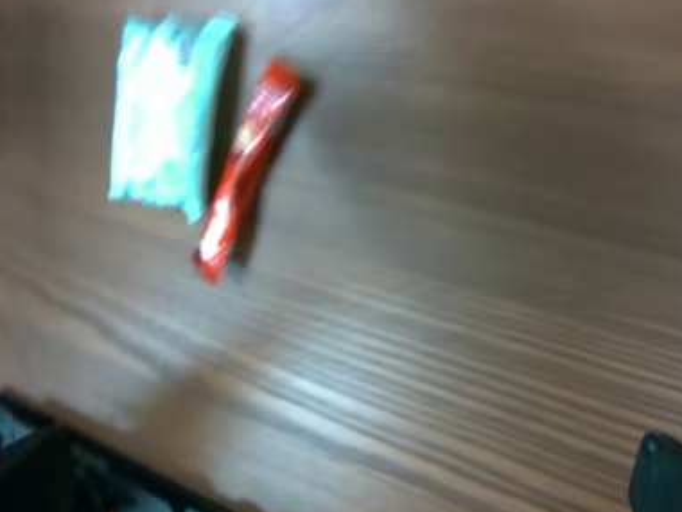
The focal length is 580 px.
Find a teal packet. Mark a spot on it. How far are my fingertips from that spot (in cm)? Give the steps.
Where the fingertips would meet: at (350, 458), depth: about 9.5 cm
Teal packet: at (174, 49), depth: about 37.1 cm
Forward = object depth - fingertip depth = 37.1 - 9.5 = 27.6 cm
Right of the fingertips: about -11.3 cm
Down from the fingertips: about -16.0 cm
Total distance = sqrt(forward^2 + right^2 + down^2) = sqrt(27.6^2 + (-11.3)^2 + (-16.0)^2) = 33.8 cm
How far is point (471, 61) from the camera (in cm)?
31.8
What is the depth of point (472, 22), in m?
0.314
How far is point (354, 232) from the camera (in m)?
0.367
